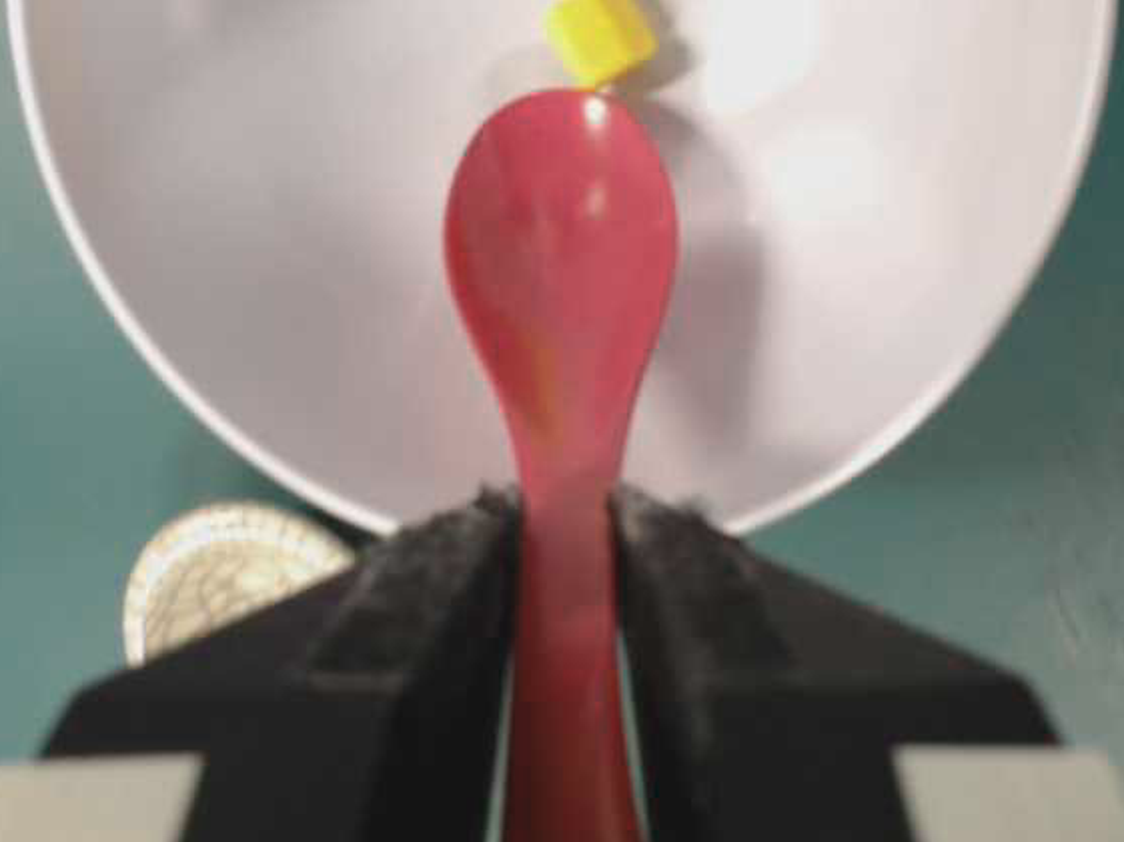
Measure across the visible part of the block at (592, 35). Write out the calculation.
Physical span ≈ 1.6 cm
Endpoints: (559, 55), (637, 9)
Span in pixels = √((637 - 559)² + (55 - 9)²) = 91 px
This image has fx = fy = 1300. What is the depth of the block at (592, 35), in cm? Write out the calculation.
Distance = focal length · physical span / span in pixels = 1300 · 1.6 / 91 = 22.9 cm
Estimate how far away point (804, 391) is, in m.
0.215
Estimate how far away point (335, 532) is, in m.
0.284
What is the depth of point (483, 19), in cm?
23.7
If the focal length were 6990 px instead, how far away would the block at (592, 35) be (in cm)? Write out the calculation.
Distance = focal length · physical span / span in pixels = 6990 · 1.6 / 91 = 122.9 cm
